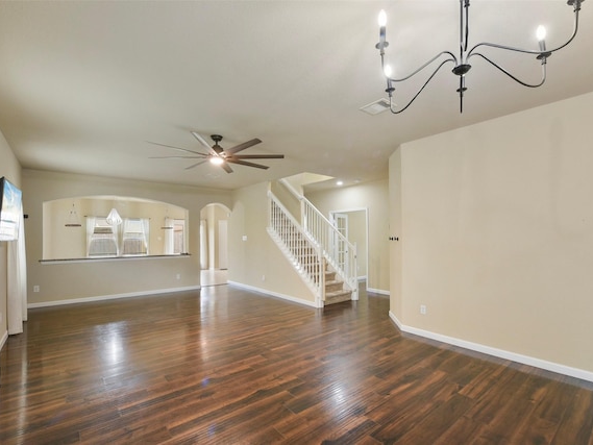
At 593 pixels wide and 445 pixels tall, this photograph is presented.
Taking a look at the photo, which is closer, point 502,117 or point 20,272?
point 502,117

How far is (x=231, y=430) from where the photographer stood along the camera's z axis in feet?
6.99

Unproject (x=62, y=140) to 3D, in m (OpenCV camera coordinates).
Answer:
(-3.20, -1.12, 3.98)

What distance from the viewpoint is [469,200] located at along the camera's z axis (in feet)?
11.8

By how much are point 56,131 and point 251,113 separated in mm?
2592

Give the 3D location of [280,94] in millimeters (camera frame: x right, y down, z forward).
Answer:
(-145, -1199, 2718)

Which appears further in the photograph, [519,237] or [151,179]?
[151,179]

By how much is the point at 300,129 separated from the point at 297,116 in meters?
0.42

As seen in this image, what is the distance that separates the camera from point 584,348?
9.22 feet

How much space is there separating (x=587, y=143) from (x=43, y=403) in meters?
5.52

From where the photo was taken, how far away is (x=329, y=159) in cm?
507

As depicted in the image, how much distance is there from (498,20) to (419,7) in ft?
1.76

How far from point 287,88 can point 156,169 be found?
4.06 meters

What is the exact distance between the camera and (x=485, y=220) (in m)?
3.46

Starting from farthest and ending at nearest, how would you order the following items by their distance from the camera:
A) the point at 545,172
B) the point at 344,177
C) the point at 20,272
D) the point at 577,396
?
1. the point at 344,177
2. the point at 20,272
3. the point at 545,172
4. the point at 577,396

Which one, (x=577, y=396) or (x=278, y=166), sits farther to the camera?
(x=278, y=166)

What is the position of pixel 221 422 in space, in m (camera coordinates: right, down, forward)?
(-0.57, 1.53, 2.22)

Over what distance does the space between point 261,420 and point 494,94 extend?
11.6 feet

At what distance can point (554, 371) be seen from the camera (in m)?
2.96

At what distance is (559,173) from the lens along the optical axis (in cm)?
297

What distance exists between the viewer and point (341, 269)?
6861mm

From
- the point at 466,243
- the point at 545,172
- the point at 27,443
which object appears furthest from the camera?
the point at 466,243

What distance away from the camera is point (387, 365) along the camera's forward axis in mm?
3151
